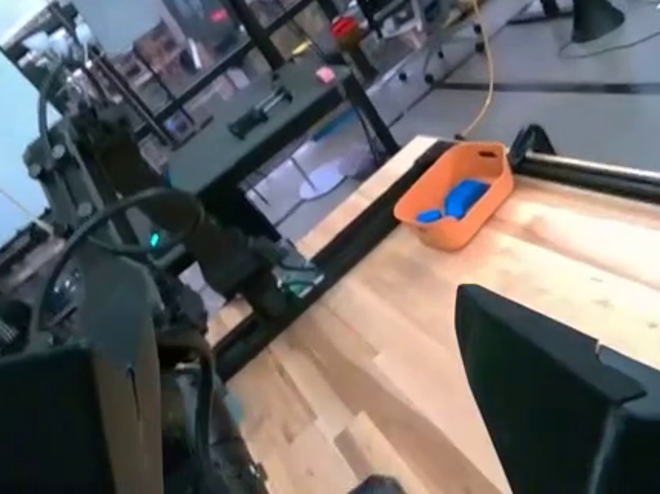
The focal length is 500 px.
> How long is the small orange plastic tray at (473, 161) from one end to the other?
Around 16.5cm, longest side.
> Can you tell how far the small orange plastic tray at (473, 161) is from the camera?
Somewhere near 70.0cm.
